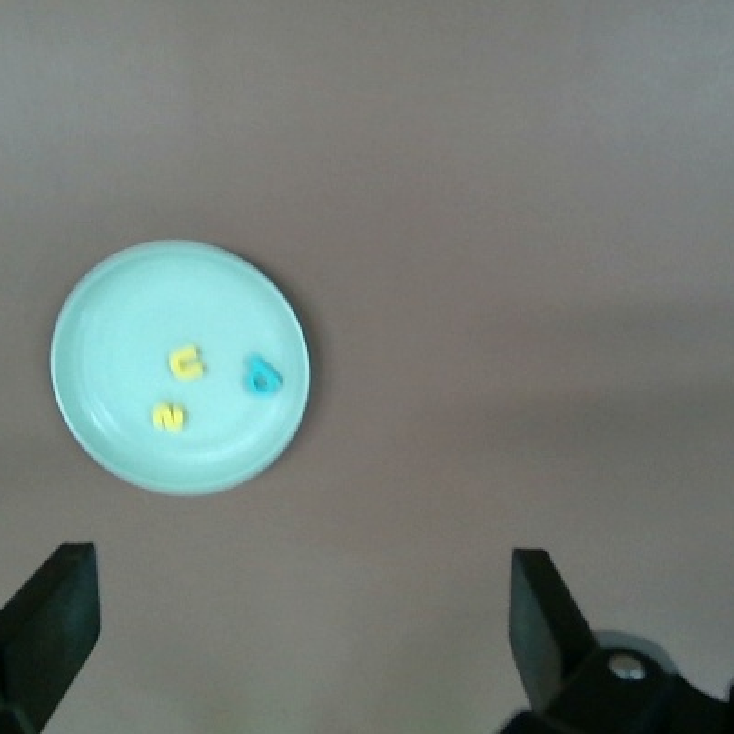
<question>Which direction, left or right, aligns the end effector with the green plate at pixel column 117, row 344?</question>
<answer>left</answer>
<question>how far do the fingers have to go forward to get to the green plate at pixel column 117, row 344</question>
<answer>~15.6 in</answer>
